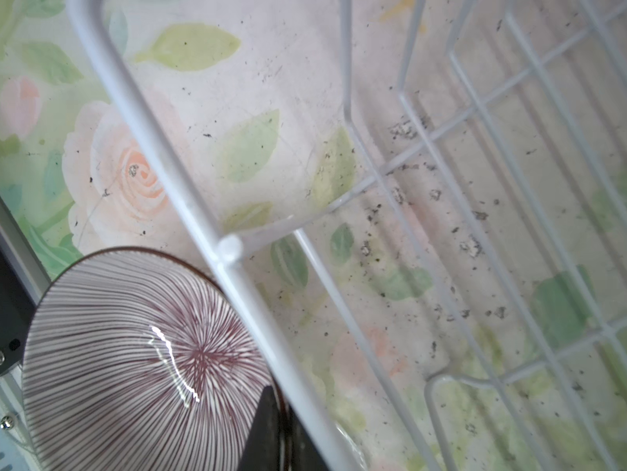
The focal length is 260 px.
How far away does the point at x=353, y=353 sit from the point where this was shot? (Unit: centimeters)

15.9 cm.

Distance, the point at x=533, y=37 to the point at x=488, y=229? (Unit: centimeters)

8.9 cm.

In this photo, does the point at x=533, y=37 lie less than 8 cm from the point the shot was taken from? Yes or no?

No.

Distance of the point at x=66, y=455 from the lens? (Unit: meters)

0.095 m.

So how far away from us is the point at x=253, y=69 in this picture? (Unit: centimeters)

15.2 cm.

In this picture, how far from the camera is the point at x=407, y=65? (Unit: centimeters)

15.0 cm.

